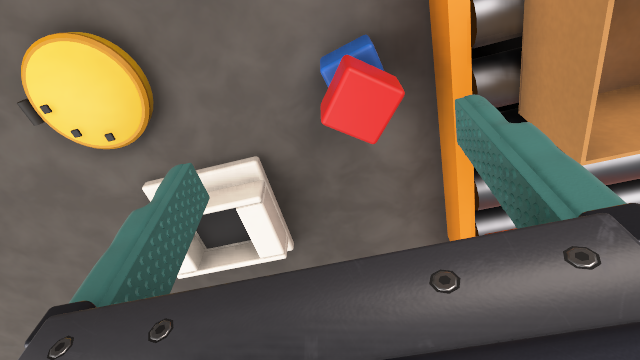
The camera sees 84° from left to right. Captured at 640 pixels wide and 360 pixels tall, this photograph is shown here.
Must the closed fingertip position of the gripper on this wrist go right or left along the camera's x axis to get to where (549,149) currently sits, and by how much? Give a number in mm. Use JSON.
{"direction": "right", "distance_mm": 62}

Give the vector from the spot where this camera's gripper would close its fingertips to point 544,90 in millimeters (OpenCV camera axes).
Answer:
(168, -56, 117)

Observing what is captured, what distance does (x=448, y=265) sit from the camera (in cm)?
6.0

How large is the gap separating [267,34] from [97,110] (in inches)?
7.07

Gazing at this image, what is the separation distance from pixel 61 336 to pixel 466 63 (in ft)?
0.997

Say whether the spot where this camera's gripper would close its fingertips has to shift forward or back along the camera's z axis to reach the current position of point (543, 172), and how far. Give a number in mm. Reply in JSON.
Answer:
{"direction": "back", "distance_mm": 62}

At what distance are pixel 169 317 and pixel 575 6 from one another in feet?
0.879

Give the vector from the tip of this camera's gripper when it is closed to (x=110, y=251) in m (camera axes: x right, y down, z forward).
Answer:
(-0.067, 0.034, -0.040)

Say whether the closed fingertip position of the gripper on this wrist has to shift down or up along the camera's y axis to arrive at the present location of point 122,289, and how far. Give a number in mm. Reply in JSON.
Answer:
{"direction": "down", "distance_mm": 42}

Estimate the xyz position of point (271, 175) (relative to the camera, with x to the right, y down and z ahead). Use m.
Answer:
(-0.056, -0.005, 0.414)

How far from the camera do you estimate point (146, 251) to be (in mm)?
112

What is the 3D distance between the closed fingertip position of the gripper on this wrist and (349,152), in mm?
248

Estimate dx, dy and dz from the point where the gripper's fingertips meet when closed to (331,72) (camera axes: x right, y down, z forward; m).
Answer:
(0.009, -0.081, 0.155)

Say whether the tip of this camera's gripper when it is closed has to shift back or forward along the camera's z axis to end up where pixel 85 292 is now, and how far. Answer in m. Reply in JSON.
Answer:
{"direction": "back", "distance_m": 0.054}

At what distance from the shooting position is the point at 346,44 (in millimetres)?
328

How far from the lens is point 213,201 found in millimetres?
385

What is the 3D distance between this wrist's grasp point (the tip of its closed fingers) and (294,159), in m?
0.252

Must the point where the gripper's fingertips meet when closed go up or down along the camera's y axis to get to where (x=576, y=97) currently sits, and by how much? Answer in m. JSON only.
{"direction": "up", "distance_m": 0.042}

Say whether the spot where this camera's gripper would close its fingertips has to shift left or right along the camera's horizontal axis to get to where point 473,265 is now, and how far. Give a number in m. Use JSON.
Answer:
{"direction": "right", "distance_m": 0.024}

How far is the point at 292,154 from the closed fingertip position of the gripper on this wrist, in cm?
24.9
